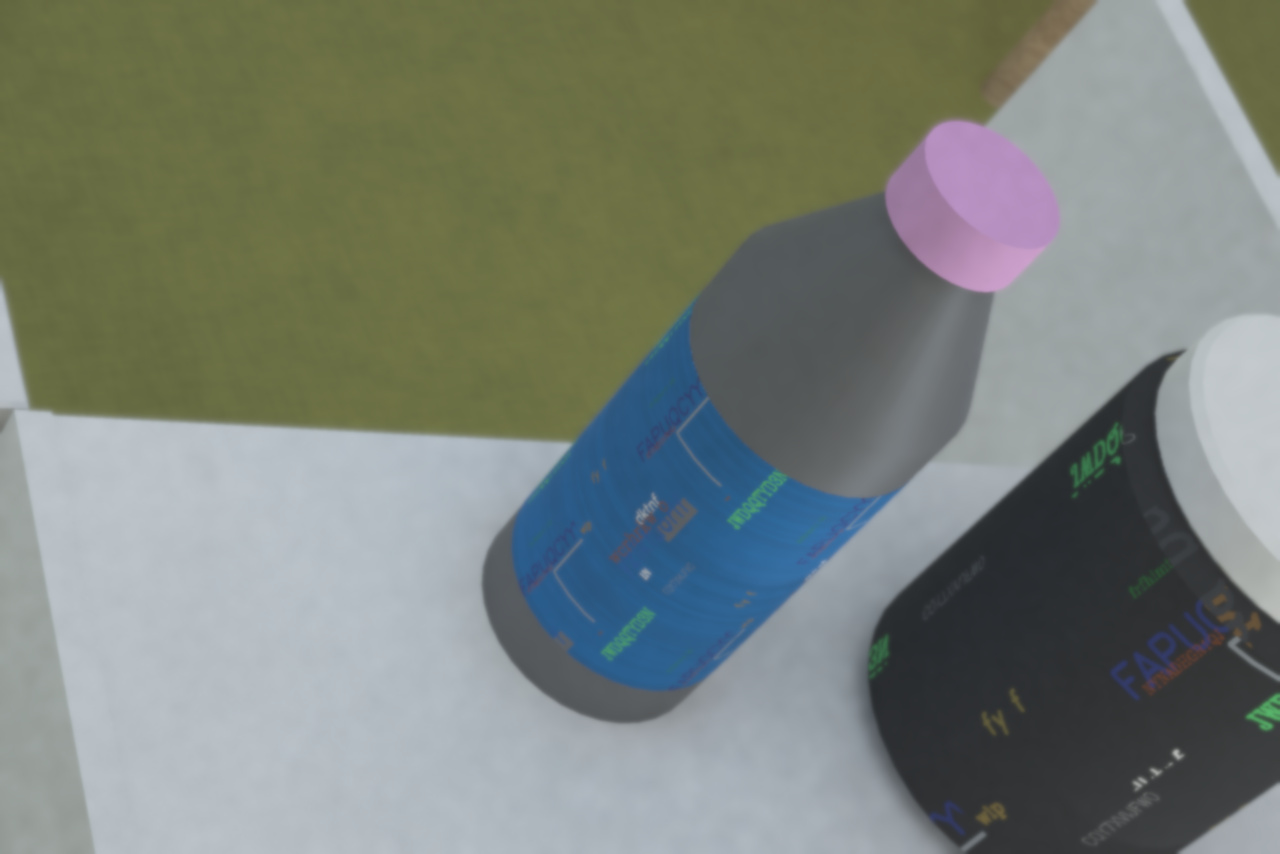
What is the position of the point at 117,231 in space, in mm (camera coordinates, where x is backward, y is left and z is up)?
(-1422, 306, 114)

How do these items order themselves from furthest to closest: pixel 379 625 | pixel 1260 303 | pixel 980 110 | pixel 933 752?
pixel 980 110, pixel 1260 303, pixel 933 752, pixel 379 625

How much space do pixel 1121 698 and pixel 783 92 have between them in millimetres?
1356

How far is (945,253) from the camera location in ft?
1.443

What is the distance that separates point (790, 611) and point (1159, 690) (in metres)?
0.105

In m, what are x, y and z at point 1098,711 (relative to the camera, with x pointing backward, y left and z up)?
(-0.517, -0.098, -0.061)

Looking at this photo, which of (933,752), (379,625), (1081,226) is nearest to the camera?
(379,625)

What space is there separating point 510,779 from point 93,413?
873 mm

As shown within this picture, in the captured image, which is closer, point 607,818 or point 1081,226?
point 607,818

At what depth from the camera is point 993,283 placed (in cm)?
44.6

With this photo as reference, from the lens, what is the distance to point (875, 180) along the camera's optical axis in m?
1.827

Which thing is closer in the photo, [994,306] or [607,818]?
[607,818]

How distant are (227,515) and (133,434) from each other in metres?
0.026

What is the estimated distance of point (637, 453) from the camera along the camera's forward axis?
0.488 m

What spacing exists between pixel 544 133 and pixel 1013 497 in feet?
3.767

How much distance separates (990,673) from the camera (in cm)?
53.5

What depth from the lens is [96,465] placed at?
1.656 ft

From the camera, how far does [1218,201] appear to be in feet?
2.690

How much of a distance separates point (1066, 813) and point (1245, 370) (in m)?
0.106

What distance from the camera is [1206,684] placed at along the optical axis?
0.501m

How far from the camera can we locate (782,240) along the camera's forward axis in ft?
1.530

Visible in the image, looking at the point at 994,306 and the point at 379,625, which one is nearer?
the point at 379,625

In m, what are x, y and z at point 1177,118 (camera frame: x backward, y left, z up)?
(-0.836, -0.185, 0.106)
